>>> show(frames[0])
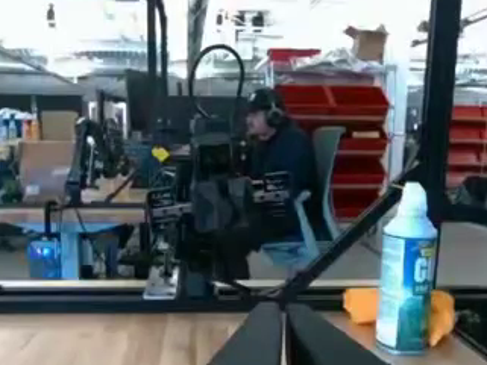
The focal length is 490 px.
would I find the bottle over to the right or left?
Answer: Right.
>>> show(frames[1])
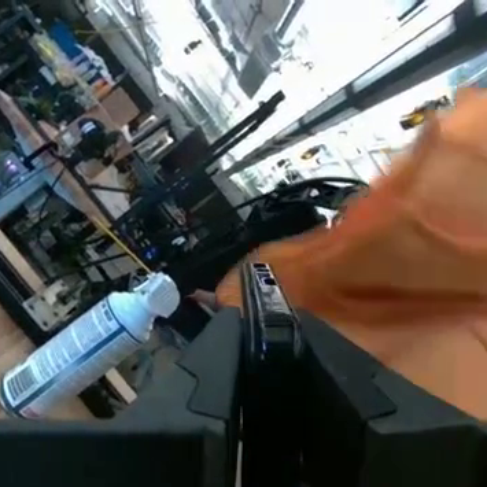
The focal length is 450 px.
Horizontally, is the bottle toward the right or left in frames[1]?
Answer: Left.
